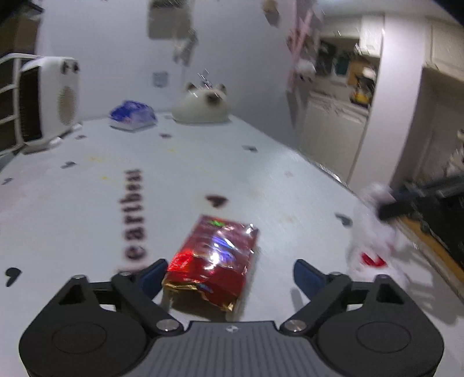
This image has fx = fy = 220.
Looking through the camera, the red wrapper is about 5 inches away.
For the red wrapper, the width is 2 inches.
